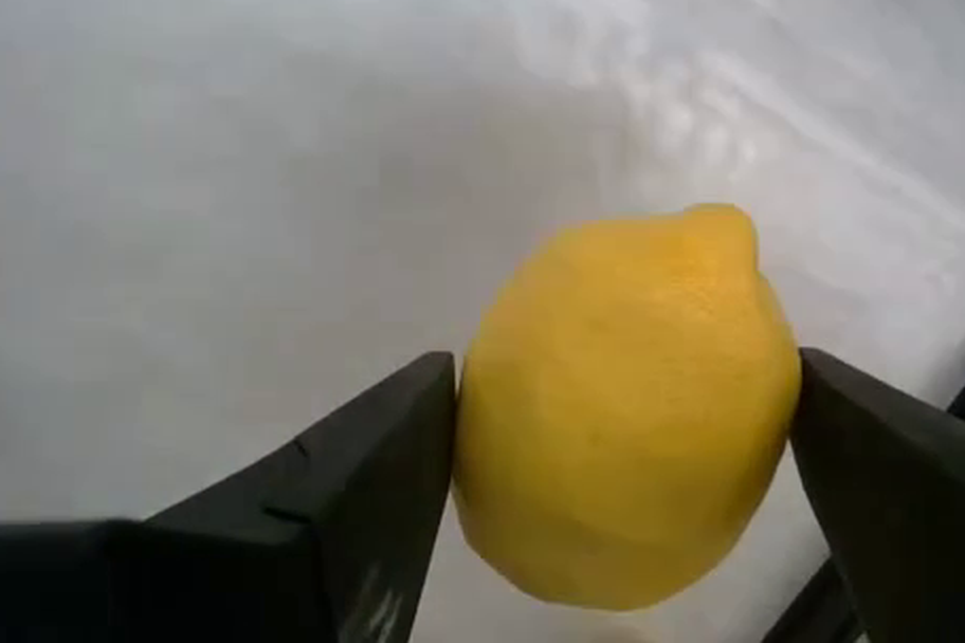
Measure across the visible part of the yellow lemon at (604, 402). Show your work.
Physical size ≈ 4.6 cm
Edges: (460, 394), (792, 414)
Size in the image = √((792 - 460)² + (414 - 394)²) = 333 px
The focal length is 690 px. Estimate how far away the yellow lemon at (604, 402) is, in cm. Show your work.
Distance = focal length · physical size / size in the image = 690 · 4.6 / 333 = 9.5 cm
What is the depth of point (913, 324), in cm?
24.9
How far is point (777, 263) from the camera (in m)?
0.232
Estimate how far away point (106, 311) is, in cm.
20.1
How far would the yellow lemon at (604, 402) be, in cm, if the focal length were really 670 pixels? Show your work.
Distance = focal length · physical size / size in the image = 670 · 4.6 / 333 = 9.3 cm
